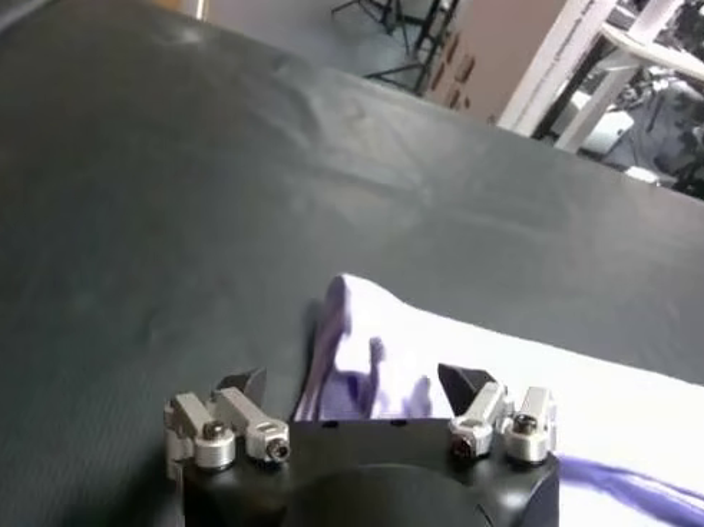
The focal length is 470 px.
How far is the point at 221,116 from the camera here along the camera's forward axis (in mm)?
384

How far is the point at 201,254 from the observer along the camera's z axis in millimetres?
281

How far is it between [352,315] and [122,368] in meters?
0.12

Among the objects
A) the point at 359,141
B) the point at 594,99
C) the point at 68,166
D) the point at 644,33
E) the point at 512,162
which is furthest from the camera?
the point at 594,99

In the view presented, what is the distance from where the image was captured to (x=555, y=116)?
7.613ft

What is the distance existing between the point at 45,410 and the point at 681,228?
61.8 cm

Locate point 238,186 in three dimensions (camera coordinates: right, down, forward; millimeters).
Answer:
(-81, -55, 333)

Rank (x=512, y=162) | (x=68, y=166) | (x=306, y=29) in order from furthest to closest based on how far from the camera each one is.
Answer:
(x=306, y=29), (x=512, y=162), (x=68, y=166)

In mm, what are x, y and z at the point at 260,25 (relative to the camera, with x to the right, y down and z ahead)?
(-503, -1302, 2547)

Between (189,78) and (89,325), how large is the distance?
264mm

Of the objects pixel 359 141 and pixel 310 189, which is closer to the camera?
pixel 310 189

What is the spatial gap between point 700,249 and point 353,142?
0.40m

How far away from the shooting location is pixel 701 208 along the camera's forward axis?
1.972 ft

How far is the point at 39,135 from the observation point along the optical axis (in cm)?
30.0

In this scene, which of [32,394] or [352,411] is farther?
[352,411]

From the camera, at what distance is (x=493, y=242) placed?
394 millimetres

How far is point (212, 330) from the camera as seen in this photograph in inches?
9.79

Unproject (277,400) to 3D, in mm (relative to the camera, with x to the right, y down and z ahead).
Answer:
(-38, 70, 238)

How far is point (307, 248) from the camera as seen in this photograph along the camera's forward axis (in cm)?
31.5

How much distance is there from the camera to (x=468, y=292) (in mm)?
341

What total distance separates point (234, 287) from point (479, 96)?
1.37m

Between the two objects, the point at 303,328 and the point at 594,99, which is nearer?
the point at 303,328

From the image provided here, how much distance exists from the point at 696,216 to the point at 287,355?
56.3 centimetres
